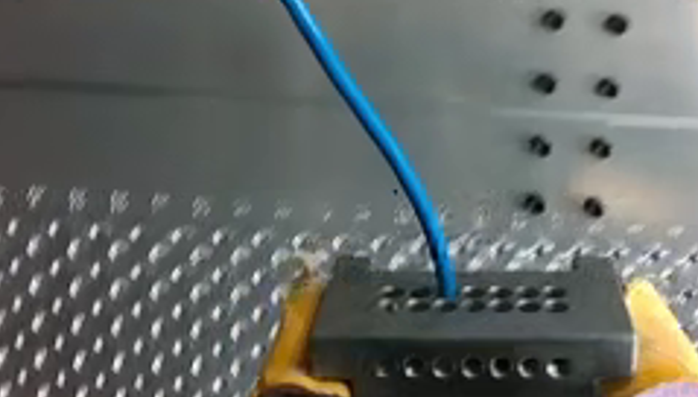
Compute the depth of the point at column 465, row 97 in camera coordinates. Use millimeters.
422
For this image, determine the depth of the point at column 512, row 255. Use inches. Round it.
17
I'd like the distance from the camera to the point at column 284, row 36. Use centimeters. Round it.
42
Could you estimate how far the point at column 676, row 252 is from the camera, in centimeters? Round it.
43
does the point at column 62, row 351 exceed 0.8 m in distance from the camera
no
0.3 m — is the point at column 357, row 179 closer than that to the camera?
no
